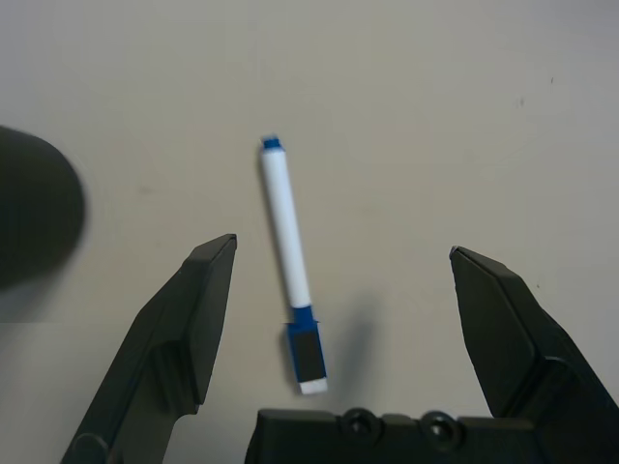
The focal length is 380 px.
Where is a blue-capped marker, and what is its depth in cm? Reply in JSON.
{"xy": [304, 338], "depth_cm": 16.9}
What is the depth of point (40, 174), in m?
0.158
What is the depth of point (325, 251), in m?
0.171
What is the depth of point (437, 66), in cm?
16.7
